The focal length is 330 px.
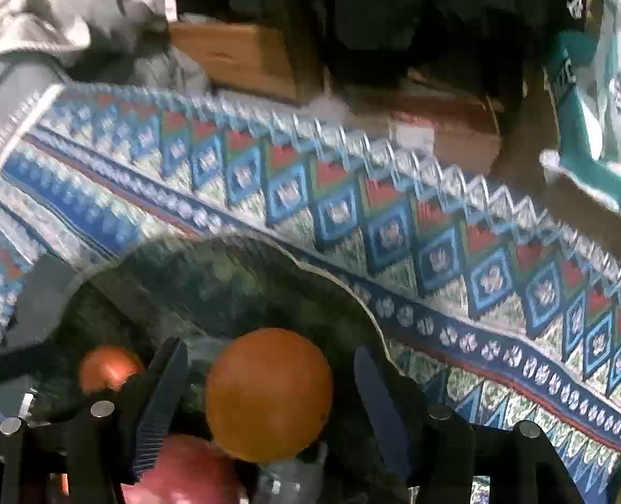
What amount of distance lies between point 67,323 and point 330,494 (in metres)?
0.23

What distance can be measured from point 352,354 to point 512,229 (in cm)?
12.9

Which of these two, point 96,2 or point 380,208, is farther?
point 96,2

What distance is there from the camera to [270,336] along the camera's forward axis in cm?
14.9

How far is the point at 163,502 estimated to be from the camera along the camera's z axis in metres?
0.10

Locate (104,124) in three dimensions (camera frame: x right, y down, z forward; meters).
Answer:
(-0.199, -0.129, 0.265)

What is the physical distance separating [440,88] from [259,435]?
659mm

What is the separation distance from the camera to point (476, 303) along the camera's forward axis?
17.7cm

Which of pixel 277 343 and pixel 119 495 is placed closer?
pixel 119 495

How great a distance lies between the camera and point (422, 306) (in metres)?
0.19

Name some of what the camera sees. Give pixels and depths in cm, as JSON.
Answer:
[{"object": "large orange", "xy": [270, 393], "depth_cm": 12.9}, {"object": "apple", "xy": [181, 498], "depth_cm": 10.4}, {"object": "plate", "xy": [230, 280], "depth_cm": 21.4}]

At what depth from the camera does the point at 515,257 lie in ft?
0.58

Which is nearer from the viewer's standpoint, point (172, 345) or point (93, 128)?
point (172, 345)

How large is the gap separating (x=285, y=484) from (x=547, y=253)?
0.658 ft

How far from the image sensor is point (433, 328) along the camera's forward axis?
0.18 meters

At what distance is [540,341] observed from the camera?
0.15m

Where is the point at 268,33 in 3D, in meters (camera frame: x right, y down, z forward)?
(-0.067, -0.418, 0.532)

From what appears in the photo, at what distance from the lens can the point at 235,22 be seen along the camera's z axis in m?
0.57
